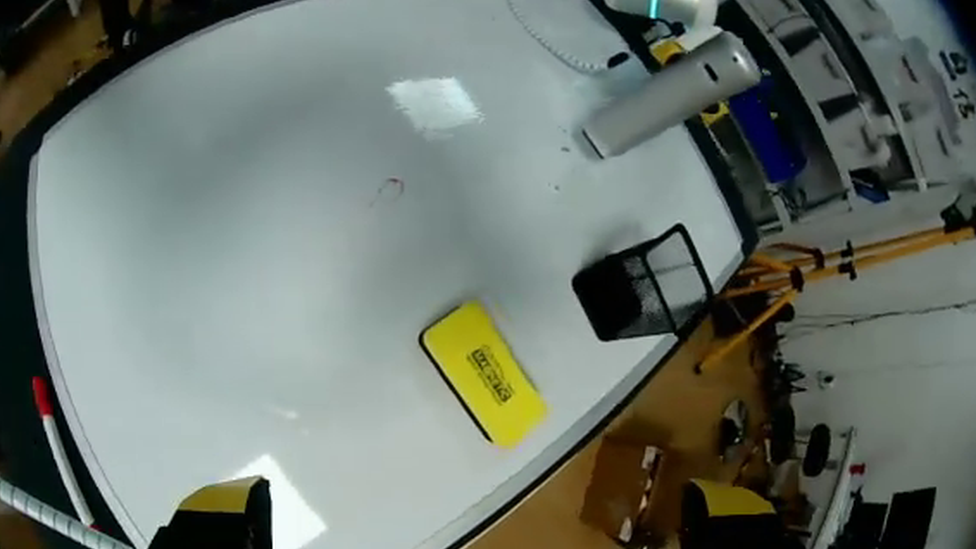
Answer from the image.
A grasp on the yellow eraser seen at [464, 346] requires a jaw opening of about 5.1 cm.
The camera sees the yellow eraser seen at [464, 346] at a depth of 26.5 cm.
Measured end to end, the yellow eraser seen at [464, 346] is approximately 11.1 cm.
